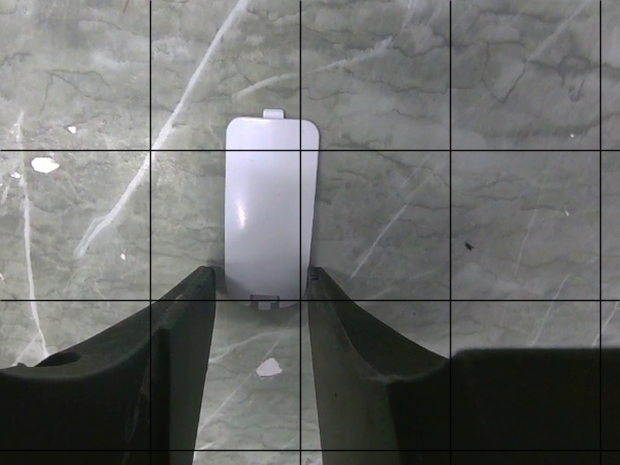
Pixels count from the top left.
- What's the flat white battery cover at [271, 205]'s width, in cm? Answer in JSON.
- {"estimate_cm": 2.8}
